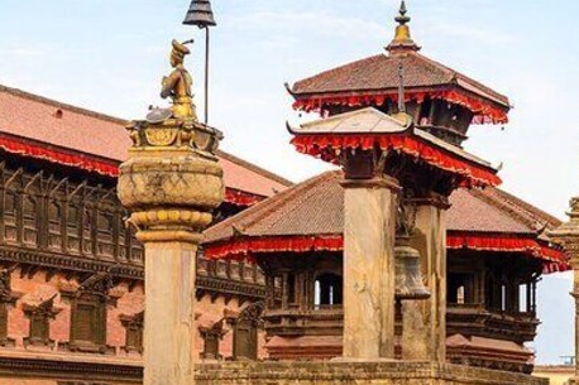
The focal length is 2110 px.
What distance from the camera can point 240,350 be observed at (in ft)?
219

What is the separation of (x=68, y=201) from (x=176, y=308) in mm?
24058

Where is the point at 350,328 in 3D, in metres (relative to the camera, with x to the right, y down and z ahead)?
(1.07, 2.37, 36.72)

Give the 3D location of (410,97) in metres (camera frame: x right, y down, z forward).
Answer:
(3.03, -2.38, 53.01)

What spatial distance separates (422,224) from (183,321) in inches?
328

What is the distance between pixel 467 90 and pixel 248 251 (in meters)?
6.86

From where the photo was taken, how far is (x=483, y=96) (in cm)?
5416

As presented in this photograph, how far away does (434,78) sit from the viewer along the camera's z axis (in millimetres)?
52672

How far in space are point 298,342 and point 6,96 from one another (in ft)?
34.1

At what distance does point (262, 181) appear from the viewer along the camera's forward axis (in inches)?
2756

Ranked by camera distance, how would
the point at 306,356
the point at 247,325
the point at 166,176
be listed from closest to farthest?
1. the point at 166,176
2. the point at 306,356
3. the point at 247,325

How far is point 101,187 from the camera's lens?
57.9m

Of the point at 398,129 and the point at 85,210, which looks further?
the point at 85,210

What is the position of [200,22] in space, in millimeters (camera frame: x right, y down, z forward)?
(-1514, -2900, 35939)

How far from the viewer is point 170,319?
32.4 m

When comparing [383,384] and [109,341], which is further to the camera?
[109,341]

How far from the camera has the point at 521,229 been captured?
53328 mm

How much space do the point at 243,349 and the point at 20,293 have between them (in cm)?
1414

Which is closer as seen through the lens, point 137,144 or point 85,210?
point 137,144

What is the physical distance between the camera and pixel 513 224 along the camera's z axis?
2115 inches

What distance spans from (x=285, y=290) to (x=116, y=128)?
410 inches

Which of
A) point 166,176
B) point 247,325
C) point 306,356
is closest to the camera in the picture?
point 166,176

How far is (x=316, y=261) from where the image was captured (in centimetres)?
5361
